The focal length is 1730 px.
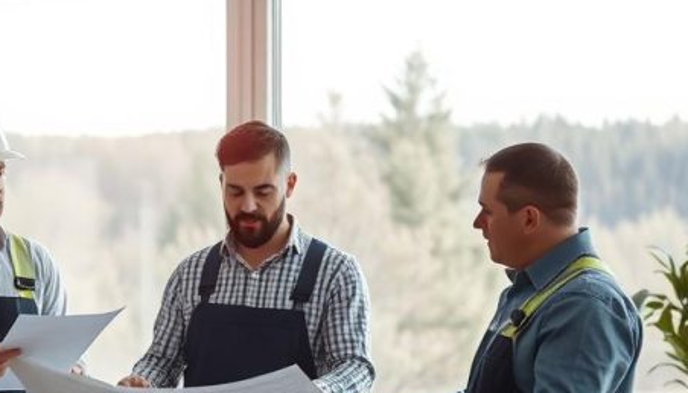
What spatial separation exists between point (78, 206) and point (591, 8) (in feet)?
9.65

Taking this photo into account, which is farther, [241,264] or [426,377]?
[426,377]

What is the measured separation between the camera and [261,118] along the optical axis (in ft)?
24.4

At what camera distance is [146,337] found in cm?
809

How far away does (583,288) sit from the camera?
3048mm

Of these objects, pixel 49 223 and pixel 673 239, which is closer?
pixel 673 239

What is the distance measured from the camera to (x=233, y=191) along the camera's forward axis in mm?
4040

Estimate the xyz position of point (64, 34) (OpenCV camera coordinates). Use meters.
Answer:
(-1.36, -0.79, 8.40)

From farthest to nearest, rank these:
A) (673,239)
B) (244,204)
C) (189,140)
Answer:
1. (189,140)
2. (673,239)
3. (244,204)

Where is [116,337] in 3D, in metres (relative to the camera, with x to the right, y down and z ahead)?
(-1.08, 0.67, 8.20)

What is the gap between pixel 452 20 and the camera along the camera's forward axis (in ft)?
22.8

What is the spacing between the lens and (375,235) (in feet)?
23.6

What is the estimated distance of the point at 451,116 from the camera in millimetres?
6956

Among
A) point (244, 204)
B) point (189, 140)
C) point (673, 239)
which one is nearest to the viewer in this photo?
point (244, 204)

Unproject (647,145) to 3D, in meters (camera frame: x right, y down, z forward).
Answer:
(1.10, -0.18, 6.45)

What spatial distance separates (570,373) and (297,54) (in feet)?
15.1

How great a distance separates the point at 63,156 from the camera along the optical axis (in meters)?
8.45

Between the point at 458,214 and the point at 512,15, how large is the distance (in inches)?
31.5

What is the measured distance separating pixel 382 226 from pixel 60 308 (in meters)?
3.04

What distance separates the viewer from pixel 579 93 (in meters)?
6.60

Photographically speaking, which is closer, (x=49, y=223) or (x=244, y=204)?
(x=244, y=204)

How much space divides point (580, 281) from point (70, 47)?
223 inches

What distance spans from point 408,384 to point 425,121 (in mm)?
1077
